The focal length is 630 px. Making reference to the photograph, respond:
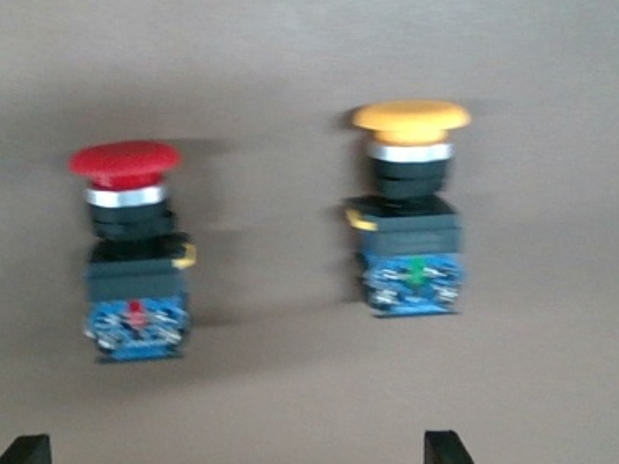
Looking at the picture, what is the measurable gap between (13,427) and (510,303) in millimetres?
217

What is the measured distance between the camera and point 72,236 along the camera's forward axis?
24.5 cm

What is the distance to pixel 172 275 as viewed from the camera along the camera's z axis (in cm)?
22.6

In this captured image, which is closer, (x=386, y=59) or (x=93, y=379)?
(x=386, y=59)

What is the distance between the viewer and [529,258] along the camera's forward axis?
268 millimetres

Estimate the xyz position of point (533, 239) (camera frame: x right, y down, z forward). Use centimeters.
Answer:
(9.2, 0.3, 26.6)

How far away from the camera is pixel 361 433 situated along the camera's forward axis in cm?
28.2

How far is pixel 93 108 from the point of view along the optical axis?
0.764 ft

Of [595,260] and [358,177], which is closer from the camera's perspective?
[358,177]

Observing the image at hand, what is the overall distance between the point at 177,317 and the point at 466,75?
0.14 m

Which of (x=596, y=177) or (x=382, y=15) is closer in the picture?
(x=382, y=15)

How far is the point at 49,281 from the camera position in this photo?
0.817 ft

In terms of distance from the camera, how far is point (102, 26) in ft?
0.74

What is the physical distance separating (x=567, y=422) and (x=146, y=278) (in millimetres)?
199

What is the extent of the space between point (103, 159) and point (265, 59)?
7.0cm

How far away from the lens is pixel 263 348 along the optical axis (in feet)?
0.88

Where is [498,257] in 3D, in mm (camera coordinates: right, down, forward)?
(78, 10, 267)
